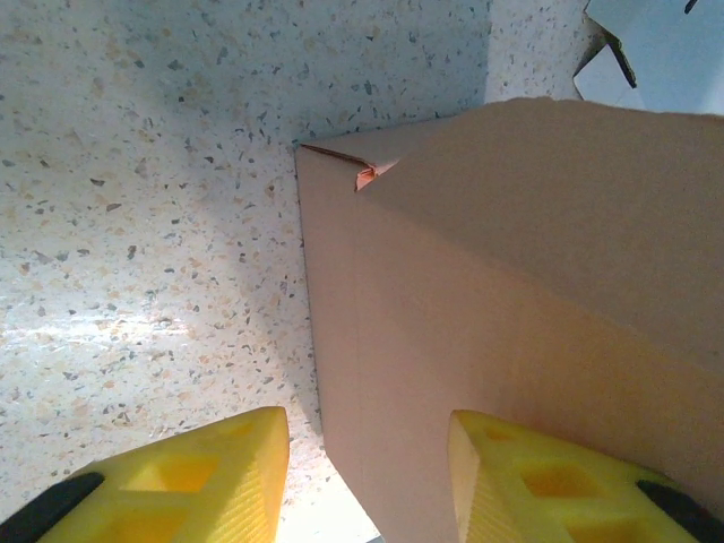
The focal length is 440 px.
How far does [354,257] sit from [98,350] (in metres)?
0.08

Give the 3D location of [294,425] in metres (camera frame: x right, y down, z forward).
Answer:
(-0.031, 0.070, 0.199)

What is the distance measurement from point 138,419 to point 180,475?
9.2 centimetres

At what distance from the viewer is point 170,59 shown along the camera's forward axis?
117 mm

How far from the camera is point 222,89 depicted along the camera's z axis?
12.8 centimetres

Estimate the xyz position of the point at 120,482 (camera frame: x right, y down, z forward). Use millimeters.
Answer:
(-34, 30, 62)

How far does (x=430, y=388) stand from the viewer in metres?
0.11

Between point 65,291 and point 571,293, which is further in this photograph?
point 65,291

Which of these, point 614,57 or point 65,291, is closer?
point 65,291

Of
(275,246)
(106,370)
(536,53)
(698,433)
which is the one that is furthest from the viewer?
(536,53)

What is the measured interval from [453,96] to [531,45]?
0.06 meters

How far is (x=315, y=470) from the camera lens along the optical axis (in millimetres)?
221

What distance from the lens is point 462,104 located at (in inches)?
7.53

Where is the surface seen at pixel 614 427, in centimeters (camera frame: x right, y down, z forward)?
(3.9, 2.4, 6.7)

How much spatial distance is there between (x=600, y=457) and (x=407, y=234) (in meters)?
0.06

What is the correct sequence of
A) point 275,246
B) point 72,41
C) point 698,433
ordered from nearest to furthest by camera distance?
point 698,433, point 72,41, point 275,246

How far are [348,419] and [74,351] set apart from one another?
0.321 ft

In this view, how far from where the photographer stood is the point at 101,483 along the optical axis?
62mm

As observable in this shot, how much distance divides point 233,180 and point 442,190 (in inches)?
2.78

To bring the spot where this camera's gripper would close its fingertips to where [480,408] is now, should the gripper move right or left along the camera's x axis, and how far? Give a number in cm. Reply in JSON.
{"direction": "right", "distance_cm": 2.5}

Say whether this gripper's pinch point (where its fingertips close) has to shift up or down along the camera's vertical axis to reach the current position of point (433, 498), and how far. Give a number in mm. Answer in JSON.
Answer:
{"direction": "down", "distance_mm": 33}

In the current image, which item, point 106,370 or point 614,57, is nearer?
point 106,370

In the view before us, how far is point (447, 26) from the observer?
170 millimetres

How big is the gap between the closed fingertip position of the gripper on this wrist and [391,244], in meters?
0.04

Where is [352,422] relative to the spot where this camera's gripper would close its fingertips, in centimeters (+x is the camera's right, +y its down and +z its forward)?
(-0.5, 2.5, 7.9)

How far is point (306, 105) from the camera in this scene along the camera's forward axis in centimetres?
14.6

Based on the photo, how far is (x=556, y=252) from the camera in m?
0.08
